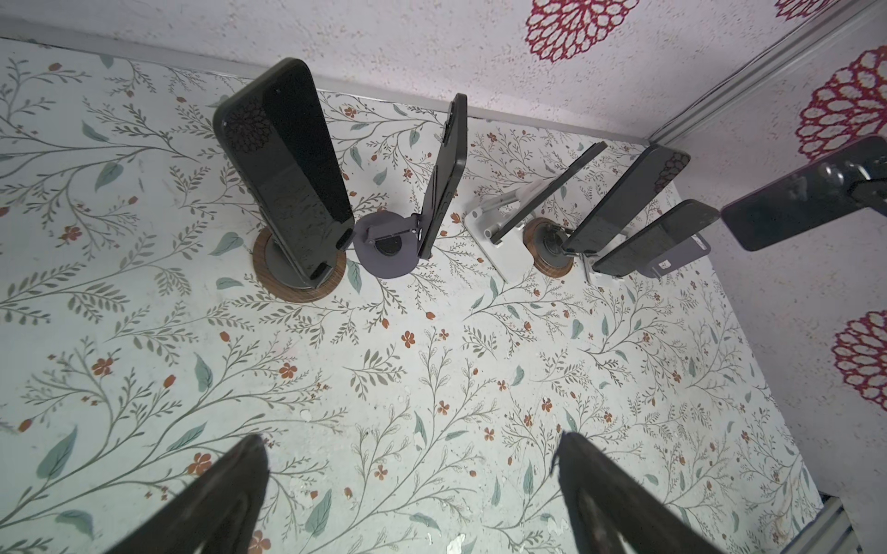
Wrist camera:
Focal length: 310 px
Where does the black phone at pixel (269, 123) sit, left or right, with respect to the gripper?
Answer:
Confirmed: left.
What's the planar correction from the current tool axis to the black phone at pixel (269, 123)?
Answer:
Shift 3.3 in to the left and 3.2 in up.
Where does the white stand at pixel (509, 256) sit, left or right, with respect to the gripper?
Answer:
Confirmed: right.
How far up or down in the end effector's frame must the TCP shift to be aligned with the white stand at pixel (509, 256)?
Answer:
The up/down move of the end effector in its own frame that lines it up with the white stand at pixel (509, 256) is 3.5 in down.
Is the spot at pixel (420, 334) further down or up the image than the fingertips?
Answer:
In the image, the spot at pixel (420, 334) appears further up.
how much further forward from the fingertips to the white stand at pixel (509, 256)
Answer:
Something like 13.4 in.
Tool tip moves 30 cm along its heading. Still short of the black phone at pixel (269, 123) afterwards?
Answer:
Nope.
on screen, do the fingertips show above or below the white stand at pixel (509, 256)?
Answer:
The fingertips appear below the white stand at pixel (509, 256) in the image.
